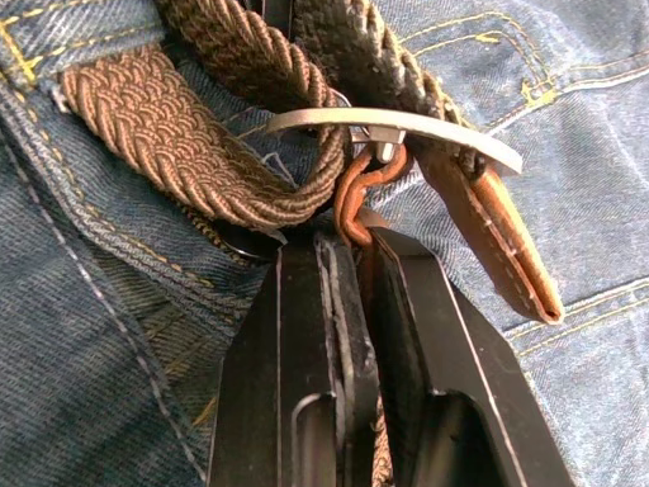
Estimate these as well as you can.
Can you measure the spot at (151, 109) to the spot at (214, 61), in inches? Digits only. 0.7
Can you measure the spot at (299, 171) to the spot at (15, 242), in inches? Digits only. 2.2
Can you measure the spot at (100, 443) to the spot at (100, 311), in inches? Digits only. 0.8
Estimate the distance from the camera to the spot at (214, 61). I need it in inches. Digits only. 3.9
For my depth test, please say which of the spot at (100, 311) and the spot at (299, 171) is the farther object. spot at (299, 171)
